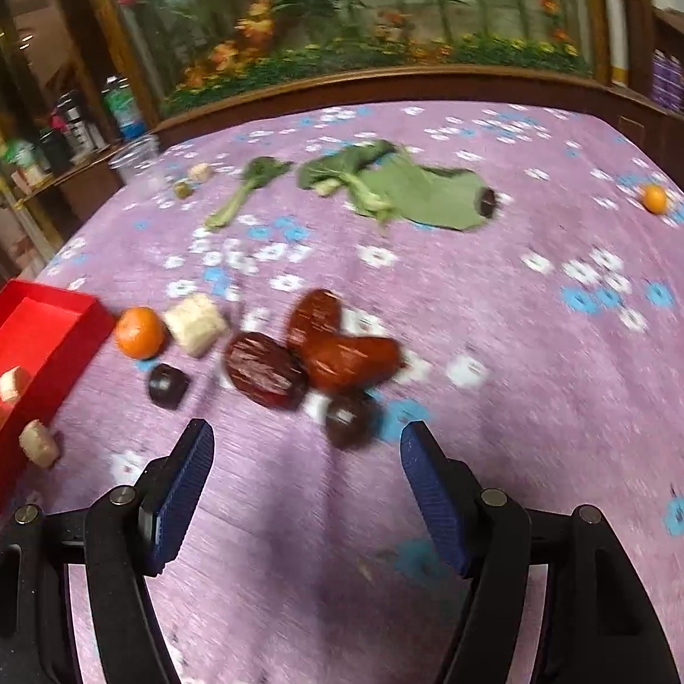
If the red box at 50,331 were pushed to the dark wrinkled fruit at 261,368, would it move closer to the viewer or farther from the viewer?
Closer.

If the robot picked up the dark wrinkled fruit at 261,368, which horizontal direction would it need to carry it to reach the red box at 50,331?
Left.

Quick check: is the dark wrinkled fruit at 261,368 more than 7.1 cm wide? Write 1 for yes and 0 for no.
0

